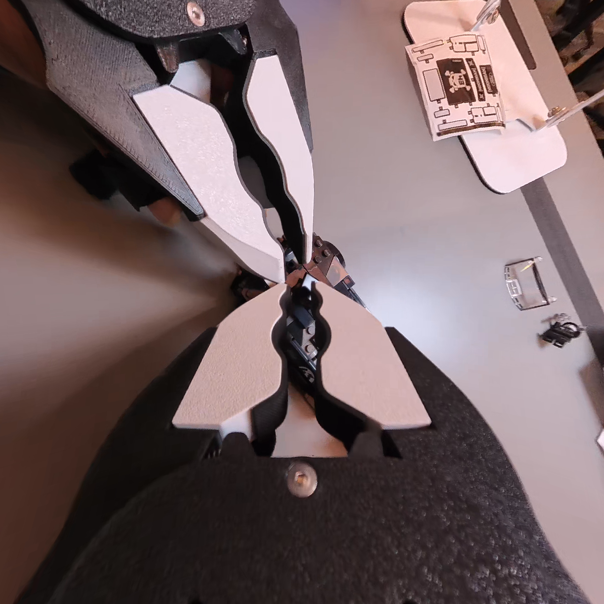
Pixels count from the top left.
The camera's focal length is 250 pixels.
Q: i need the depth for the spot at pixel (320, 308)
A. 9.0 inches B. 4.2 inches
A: B
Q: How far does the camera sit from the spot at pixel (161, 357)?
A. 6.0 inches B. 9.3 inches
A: A
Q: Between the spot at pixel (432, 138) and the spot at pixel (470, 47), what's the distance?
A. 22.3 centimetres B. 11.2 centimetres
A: B
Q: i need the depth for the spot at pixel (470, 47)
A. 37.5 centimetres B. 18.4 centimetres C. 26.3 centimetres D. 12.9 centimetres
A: C
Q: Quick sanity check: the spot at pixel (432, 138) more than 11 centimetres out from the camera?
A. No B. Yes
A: B
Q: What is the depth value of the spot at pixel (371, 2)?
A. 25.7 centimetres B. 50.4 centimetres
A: A
